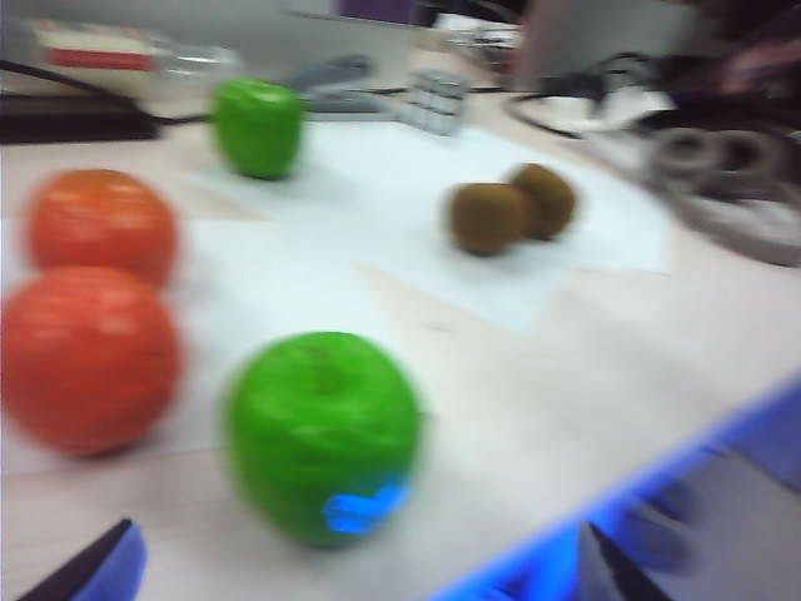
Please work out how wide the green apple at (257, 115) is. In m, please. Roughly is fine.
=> Probably around 0.07 meters.
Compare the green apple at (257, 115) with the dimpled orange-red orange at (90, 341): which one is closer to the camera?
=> the dimpled orange-red orange
